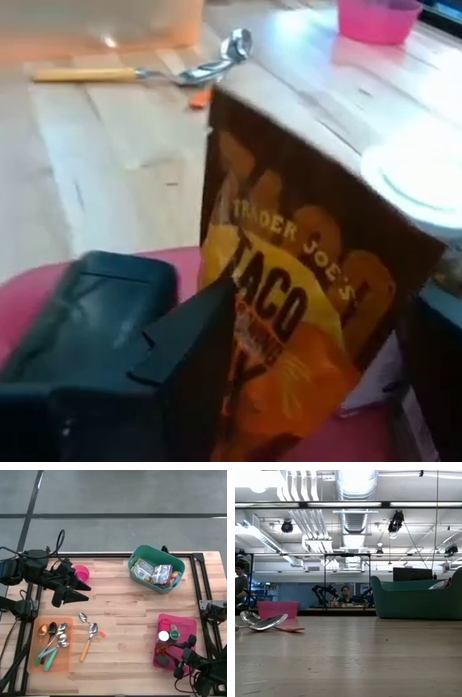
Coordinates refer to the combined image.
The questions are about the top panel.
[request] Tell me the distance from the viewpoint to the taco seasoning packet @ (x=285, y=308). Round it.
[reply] Roughly 10 cm from the viewpoint.
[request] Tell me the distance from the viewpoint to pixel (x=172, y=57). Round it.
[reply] Roughly 48 cm from the viewpoint.
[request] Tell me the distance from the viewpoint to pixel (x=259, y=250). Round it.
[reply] Roughly 10 cm from the viewpoint.
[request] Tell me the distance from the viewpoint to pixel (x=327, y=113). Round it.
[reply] Roughly 39 cm from the viewpoint.
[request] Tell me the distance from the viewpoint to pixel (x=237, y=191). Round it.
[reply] Roughly 10 cm from the viewpoint.
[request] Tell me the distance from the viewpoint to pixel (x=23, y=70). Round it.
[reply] Roughly 43 cm from the viewpoint.
